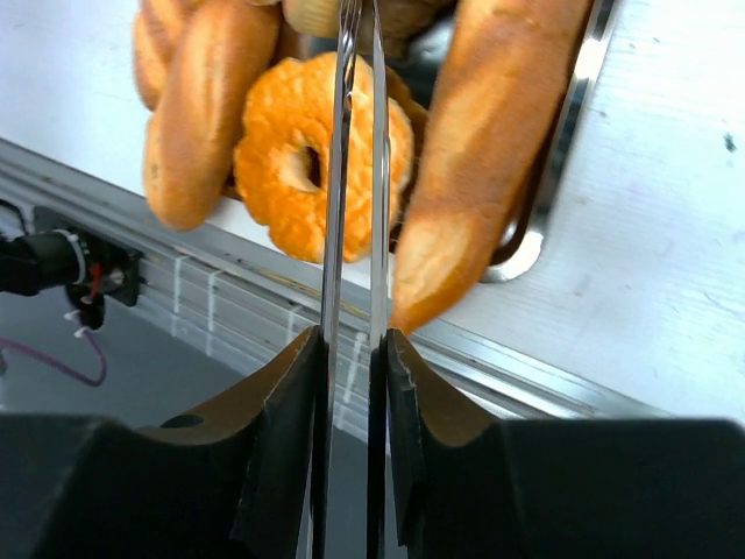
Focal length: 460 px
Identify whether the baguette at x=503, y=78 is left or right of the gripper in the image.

I'd say right.

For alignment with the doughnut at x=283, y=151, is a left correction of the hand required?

Yes

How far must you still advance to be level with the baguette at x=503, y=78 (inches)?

5.6 in or so.

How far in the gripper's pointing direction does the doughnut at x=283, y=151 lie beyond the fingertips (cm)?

Something like 18.6 cm.

